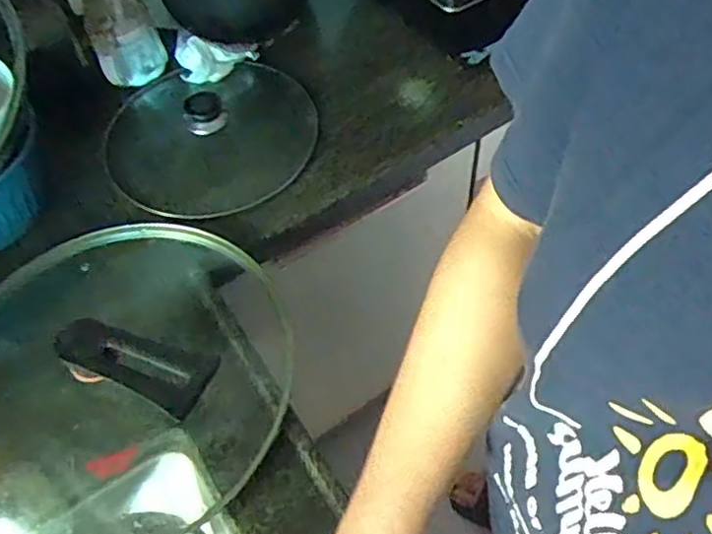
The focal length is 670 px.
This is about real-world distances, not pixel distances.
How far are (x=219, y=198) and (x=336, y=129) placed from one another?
0.174m

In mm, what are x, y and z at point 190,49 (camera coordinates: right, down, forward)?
(-200, -263, 808)

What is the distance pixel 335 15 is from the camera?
3.311 ft

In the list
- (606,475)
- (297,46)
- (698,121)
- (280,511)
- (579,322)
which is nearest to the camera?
(698,121)

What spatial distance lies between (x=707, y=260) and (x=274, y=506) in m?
0.484

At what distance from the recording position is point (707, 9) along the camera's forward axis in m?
0.193

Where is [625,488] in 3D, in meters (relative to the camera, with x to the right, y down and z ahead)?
(0.106, 0.087, 0.262)

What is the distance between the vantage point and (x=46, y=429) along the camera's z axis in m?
0.652

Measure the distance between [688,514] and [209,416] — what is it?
51.1 cm

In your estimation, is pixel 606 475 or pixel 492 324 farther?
pixel 492 324

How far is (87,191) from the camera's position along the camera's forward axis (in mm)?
773

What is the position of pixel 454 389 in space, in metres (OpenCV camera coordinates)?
(0.056, 0.070, 0.380)

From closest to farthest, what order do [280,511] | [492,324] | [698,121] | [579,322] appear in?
[698,121] < [579,322] < [492,324] < [280,511]

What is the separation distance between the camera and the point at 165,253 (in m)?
0.729

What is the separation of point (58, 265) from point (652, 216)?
664 millimetres

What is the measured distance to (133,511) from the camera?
63.5 centimetres

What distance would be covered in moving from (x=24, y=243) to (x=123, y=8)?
12.26 inches

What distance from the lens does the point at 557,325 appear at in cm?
26.2

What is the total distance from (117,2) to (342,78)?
11.34 inches

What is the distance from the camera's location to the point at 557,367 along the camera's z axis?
281 mm

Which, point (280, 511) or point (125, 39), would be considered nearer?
point (280, 511)

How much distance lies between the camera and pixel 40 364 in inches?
27.37

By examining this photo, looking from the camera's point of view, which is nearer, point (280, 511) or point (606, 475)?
point (606, 475)
